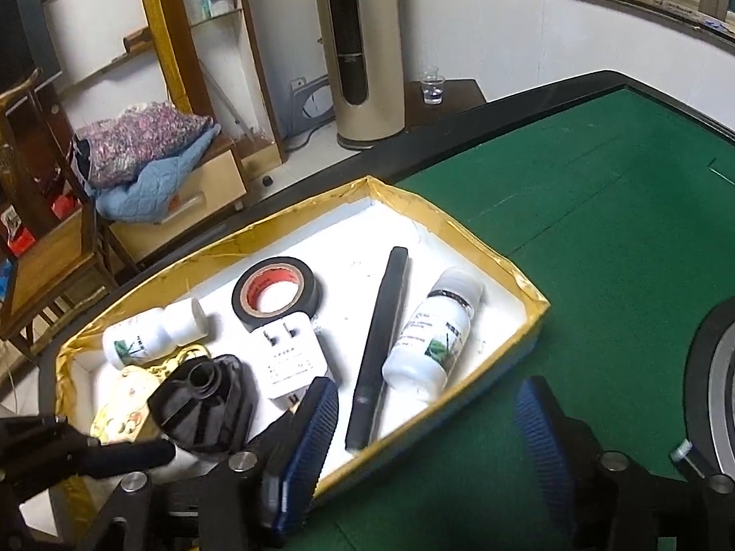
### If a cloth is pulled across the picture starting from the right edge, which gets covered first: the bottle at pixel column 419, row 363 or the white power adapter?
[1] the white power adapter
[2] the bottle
2

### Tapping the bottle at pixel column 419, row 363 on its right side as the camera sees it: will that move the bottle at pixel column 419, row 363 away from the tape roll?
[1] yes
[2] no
2

